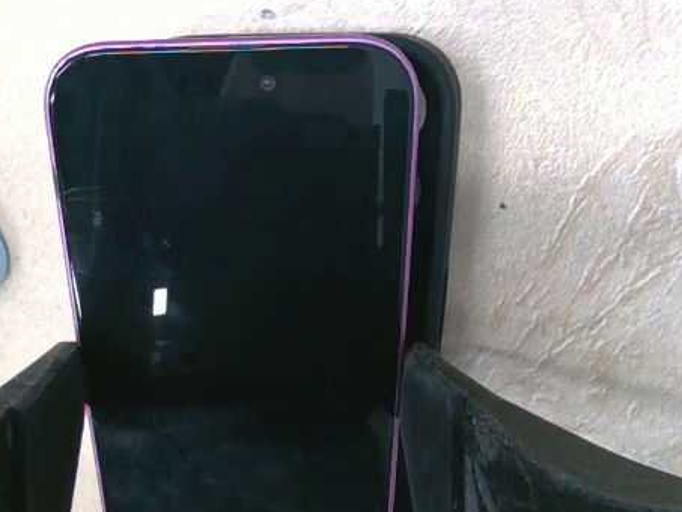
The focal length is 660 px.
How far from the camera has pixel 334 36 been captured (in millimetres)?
123

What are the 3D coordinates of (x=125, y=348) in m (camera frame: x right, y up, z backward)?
(-0.047, -0.020, -0.136)

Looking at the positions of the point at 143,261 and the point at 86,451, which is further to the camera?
the point at 86,451

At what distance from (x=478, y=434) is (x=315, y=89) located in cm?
6.7

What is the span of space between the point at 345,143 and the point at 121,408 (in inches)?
2.97

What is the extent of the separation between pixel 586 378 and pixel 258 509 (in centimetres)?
8.1

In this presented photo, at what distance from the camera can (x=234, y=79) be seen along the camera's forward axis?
0.397 feet

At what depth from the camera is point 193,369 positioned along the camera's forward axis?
13.8cm

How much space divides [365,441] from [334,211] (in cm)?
5.3

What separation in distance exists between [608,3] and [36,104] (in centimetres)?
13.8

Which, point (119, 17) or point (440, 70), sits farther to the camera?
point (119, 17)

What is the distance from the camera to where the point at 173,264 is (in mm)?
131

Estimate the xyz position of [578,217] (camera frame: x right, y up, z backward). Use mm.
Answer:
(49, 8, -144)

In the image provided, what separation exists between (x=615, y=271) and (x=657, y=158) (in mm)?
24

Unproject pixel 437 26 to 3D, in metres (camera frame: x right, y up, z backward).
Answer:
(0.019, 0.046, -0.138)

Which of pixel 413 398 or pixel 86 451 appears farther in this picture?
pixel 86 451

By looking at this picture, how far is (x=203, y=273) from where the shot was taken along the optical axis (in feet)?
0.43

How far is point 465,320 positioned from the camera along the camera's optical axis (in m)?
0.16

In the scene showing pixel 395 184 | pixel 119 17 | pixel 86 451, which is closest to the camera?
pixel 395 184

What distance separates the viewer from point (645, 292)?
0.15 meters

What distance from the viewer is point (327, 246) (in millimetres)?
132

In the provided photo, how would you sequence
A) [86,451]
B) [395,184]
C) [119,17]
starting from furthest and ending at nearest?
[86,451] > [119,17] > [395,184]

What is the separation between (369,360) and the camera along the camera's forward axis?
14.0cm
